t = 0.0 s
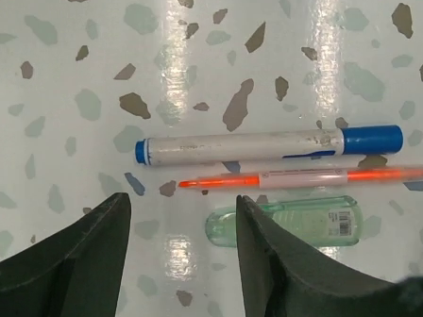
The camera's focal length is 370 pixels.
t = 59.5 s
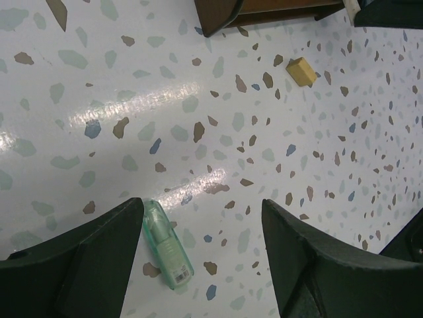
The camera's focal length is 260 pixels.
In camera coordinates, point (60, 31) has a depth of 196 millimeters.
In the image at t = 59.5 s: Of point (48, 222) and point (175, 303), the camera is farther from point (175, 303).
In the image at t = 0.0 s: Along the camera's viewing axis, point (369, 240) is 216 millimeters out.
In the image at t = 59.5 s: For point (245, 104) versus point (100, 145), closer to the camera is point (100, 145).
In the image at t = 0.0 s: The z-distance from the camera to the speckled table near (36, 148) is 218 millimeters.
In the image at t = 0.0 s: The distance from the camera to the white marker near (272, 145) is 207 millimeters.
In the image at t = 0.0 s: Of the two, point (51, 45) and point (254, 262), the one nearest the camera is point (254, 262).
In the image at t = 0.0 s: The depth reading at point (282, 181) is 212 millimeters.
